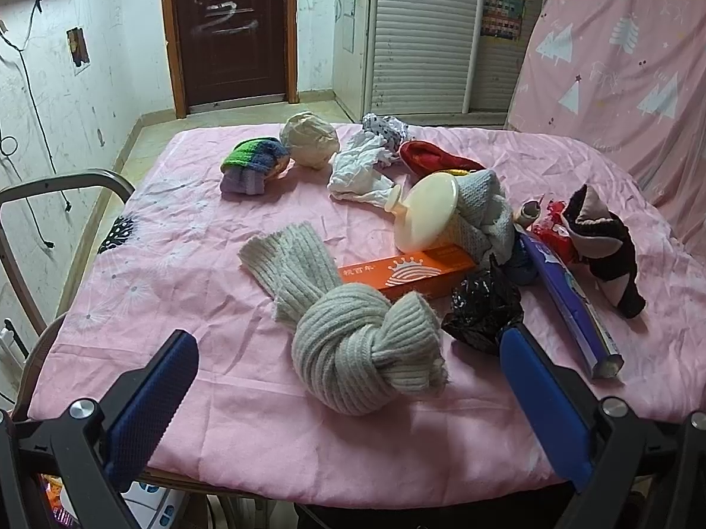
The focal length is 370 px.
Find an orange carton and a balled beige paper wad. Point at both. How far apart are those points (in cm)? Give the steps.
Orange carton: at (413, 271), depth ~ 21.9 cm
Balled beige paper wad: at (310, 138), depth ~ 32.7 cm
Gap in the image plane ~ 13.2 cm
Depth gap = 32.7 - 21.9 = 10.8 cm
Total distance = sqrt(gap in the image plane**2 + depth gap**2) = sqrt(13.2**2 + 10.8**2) = 17.1 cm
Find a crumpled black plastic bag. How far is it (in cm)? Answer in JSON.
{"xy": [484, 310], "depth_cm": 17.9}
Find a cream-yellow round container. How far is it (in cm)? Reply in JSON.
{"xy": [428, 212], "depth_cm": 23.9}
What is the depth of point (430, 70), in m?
2.08
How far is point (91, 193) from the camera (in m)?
1.39
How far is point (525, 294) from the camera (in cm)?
23.3
